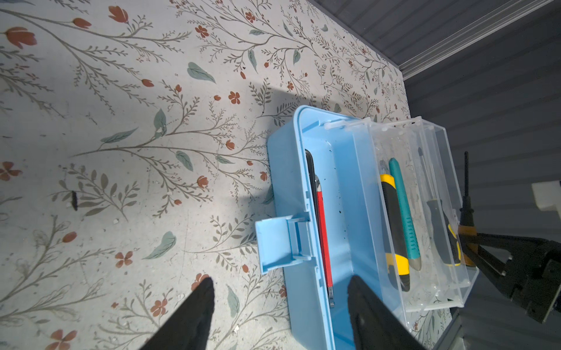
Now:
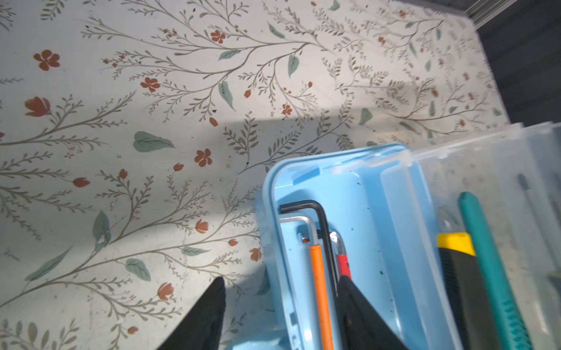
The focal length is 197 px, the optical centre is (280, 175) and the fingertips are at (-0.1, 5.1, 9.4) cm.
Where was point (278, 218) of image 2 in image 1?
[301, 136]
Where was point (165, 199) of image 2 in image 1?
[206, 117]
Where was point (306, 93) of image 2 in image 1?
[303, 79]
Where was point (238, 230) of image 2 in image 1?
[254, 156]
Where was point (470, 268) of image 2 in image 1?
[394, 194]
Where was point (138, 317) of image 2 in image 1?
[182, 194]
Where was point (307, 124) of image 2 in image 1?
[302, 101]
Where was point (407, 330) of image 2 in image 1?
[354, 251]
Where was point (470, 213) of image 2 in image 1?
[394, 167]
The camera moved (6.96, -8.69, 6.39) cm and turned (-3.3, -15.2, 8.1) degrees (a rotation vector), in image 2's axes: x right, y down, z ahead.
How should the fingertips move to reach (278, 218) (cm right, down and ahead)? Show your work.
Same point in image 1: (301, 136)
Lens distortion: small
Without the rotation = (301, 136) rotated by (3.3, 15.2, -8.1) degrees = (350, 114)
Disparity in y = 114 − 218 = -104 px
Pixels from centre = 114 − 175 = -61 px
Depth = (focal length × move down − pixels from centre × move ahead) / disparity = (197 × (-8.69) − (-61) × 6.39) / (-104) = (-1711.93 − (-389.79)) / (-104) = -1322.14 / (-104) = 12.7 cm
Right of the camera ≈ -0.2 cm
Down from the camera ≈ 2.6 cm
From the fingertips = (right, down, depth) − fingertips = (-0.2, 2.6, 12.7) − (-0.1, 5.1, 9.4) = (-0.1, -2.5, 3.3) cm
If I closed now, would that point be between the fingertips? no
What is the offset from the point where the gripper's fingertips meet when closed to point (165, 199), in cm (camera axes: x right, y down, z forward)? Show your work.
Same point in image 1: (206, 117)
Lens distortion: small
Without the rotation = (206, 117) rotated by (3.3, 15.2, -8.1) degrees = (253, 116)
Disparity in x = 253 − 165 = 88 px
Pixels from centre = 253 − 280 = -27 px
Depth = (focal length × move right − pixels from centre × move ahead) / disparity = (197 × 6.96 − (-27) × 6.39) / 88 = (1371.12 − (-172.53)) / 88 = 1543.65 / 88 = 17.5 cm
Right of the camera ≈ -10.3 cm
Down from the camera ≈ 2.0 cm
From the fingertips = (right, down, depth) − fingertips = (-10.3, 2.0, 17.5) − (-0.1, 5.1, 9.4) = (-10.2, -3.1, 8.1) cm
If I closed now, would that point be between the fingertips? no
